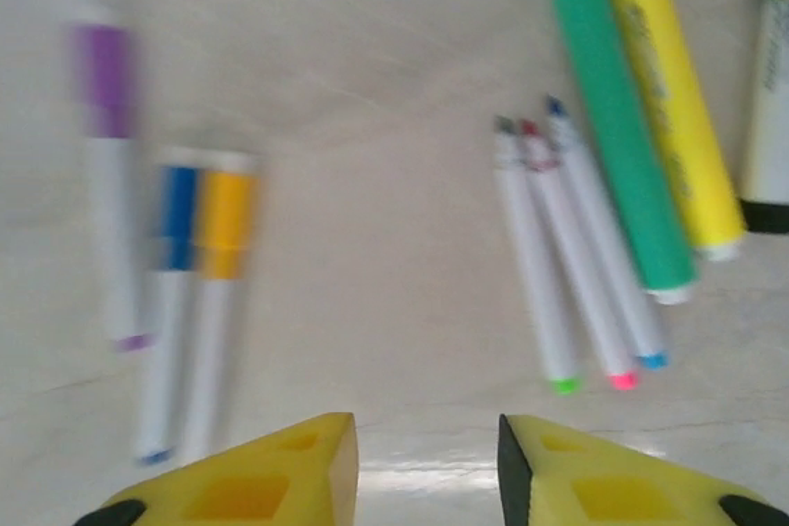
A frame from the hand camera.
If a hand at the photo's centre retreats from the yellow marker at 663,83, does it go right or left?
left

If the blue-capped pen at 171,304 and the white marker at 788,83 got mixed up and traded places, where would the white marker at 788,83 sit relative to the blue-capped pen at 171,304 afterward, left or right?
left

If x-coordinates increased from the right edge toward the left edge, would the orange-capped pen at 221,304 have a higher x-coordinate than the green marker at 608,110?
yes

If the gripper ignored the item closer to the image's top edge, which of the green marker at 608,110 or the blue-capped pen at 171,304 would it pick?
the blue-capped pen

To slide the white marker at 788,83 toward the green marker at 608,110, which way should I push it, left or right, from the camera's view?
left

